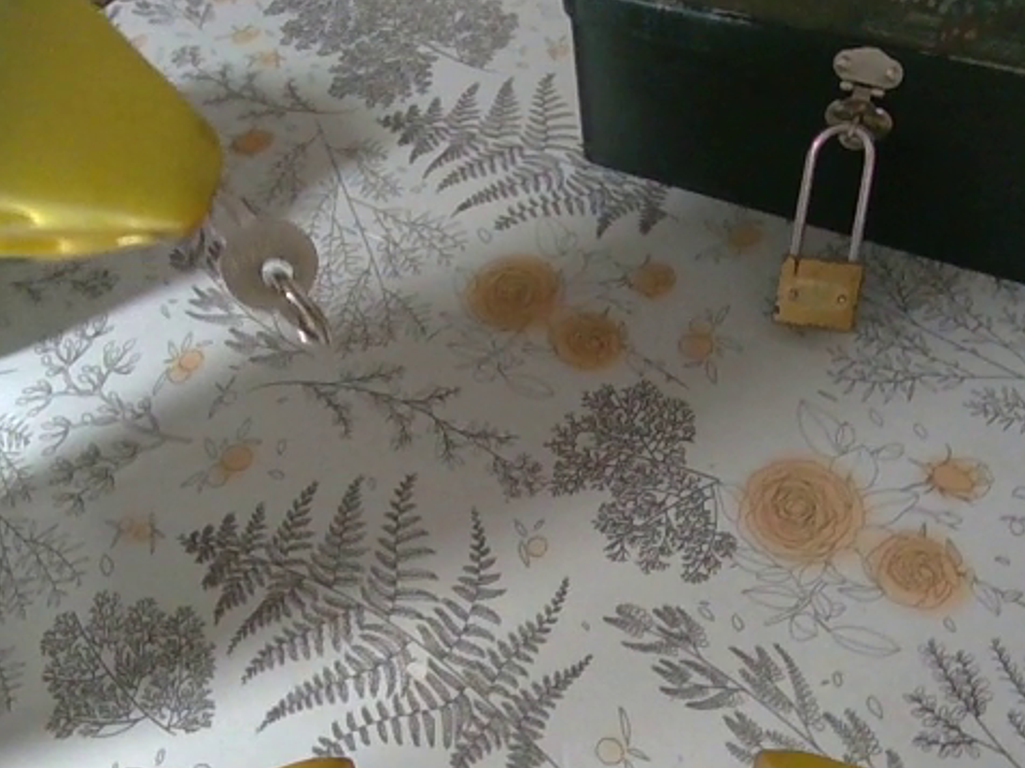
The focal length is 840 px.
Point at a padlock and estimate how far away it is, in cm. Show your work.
Position in the image: (819, 289)
Endpoints: (813, 324), (847, 123)
Apparent size = √((847 − 813)² + (324 − 123)²) = 204 px
True size ≈ 7.1 cm
Distance = focal length × true size / apparent size = 840 × 7.1 / 204 = 29.2 cm
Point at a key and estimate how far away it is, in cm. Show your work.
Position in the image: (268, 261)
Endpoints: (250, 306), (299, 228)
Apparent size = √((299 − 250)² + (306 − 228)²) = 92 px
True size ≈ 1.5 cm
Distance = focal length × true size / apparent size = 840 × 1.5 / 92 = 13.7 cm
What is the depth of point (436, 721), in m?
0.27
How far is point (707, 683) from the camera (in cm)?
26.4
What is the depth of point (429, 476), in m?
0.31
